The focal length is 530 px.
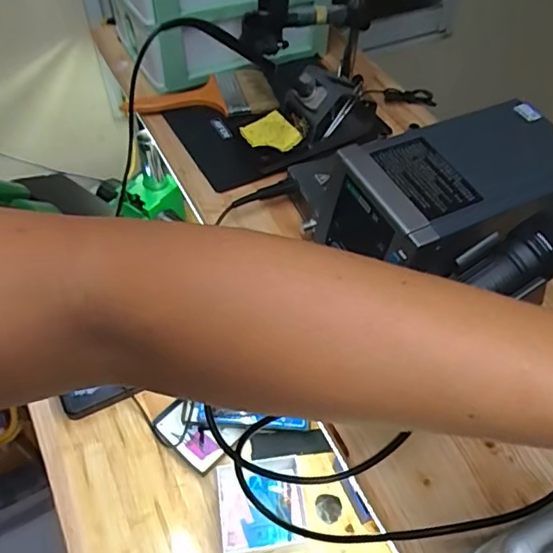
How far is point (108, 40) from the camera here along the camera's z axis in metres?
0.759

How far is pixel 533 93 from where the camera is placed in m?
1.441

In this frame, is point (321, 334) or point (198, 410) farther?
point (198, 410)

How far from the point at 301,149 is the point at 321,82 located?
75 mm

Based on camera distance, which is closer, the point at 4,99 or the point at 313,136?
the point at 313,136

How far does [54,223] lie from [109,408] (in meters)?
0.566

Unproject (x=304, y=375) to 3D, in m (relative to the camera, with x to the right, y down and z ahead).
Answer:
(0.010, 0.035, 0.188)

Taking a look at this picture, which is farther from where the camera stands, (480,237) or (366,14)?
(366,14)

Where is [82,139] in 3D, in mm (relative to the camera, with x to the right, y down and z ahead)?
(-336, -238, 946)

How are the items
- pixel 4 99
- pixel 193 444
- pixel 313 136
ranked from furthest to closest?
pixel 4 99 → pixel 193 444 → pixel 313 136

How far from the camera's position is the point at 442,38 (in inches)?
45.75

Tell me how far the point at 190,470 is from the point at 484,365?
589 mm

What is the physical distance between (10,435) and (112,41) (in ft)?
2.406

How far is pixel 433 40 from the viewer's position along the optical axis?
3.766ft

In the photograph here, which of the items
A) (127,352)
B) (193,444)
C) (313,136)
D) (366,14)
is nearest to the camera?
(127,352)

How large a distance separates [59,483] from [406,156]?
0.574 m

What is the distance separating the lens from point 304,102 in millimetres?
583

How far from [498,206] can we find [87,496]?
0.584m

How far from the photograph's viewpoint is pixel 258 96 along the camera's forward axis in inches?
26.09

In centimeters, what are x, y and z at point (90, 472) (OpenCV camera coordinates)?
(-23.4, 24.7, 68.5)

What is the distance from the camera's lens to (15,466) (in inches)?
45.96

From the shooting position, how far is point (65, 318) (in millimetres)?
194

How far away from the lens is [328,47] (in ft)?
2.472
